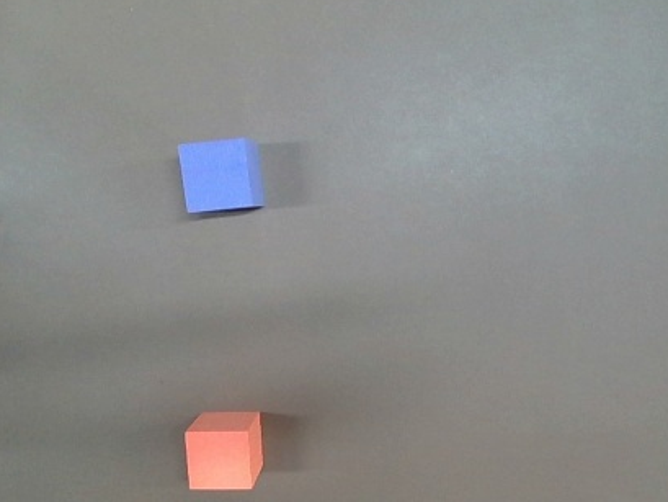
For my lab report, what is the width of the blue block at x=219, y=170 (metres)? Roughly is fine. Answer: Roughly 0.07 metres.
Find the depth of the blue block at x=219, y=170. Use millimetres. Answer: The blue block at x=219, y=170 sits about 564 millimetres away.
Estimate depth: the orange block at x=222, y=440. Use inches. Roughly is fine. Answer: 24 inches.
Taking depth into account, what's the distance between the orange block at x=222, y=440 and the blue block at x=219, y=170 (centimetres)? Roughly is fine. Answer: They're about 25 centimetres apart.
